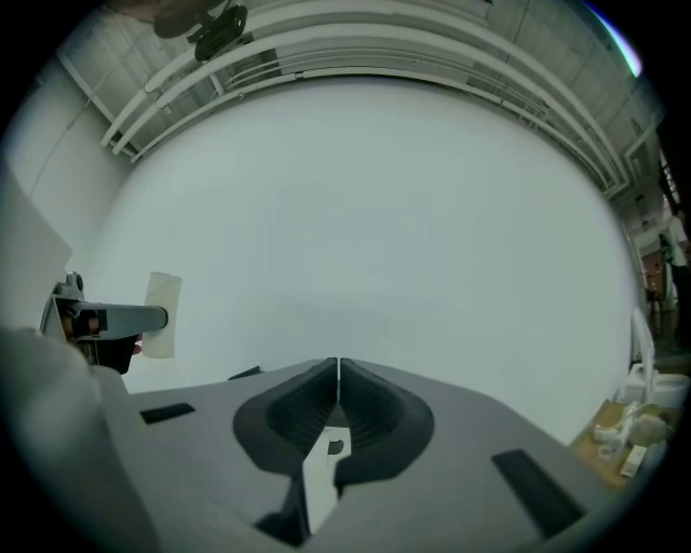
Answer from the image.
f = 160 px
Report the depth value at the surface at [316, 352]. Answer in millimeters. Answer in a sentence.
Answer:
Seen from the camera, the surface at [316, 352] lies at a depth of 255 mm.
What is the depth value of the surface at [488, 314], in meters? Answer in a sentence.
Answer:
Relative to the camera, the surface at [488, 314] sits at a depth of 0.261 m.
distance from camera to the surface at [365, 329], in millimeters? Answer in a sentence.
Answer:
The depth of the surface at [365, 329] is 264 mm.
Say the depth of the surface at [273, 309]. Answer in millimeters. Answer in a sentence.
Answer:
Relative to the camera, the surface at [273, 309] sits at a depth of 279 mm.
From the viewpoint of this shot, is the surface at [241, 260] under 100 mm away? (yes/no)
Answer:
No
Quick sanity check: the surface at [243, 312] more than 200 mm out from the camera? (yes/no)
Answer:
Yes
